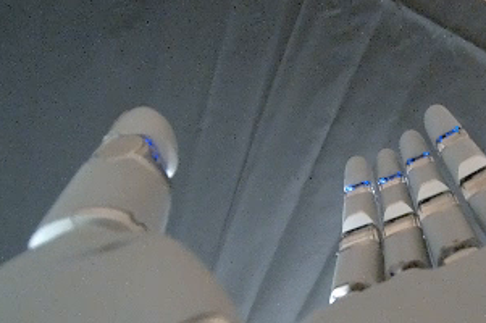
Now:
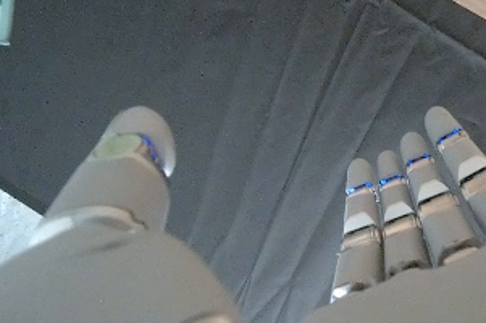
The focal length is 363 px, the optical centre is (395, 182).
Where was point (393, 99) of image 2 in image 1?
[354, 97]
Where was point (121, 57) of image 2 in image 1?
[10, 63]
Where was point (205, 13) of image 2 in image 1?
[110, 1]
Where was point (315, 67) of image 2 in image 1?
[254, 61]
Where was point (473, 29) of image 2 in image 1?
[449, 3]
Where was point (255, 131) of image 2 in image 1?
[187, 146]
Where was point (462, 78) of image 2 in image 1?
[438, 65]
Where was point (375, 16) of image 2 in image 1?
out of view
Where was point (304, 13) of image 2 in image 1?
out of view
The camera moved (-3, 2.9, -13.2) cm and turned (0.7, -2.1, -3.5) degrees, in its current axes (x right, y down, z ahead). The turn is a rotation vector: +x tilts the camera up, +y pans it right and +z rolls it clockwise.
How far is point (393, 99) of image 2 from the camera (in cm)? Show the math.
Match in image 1: (354, 97)
Lens distortion: small, but non-square pixels can throw off triangulation
Estimated depth ≈ 67.4 cm
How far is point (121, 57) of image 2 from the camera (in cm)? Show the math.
Match in image 1: (10, 63)
Lens distortion: small, but non-square pixels can throw off triangulation
Estimated depth ≈ 75.4 cm
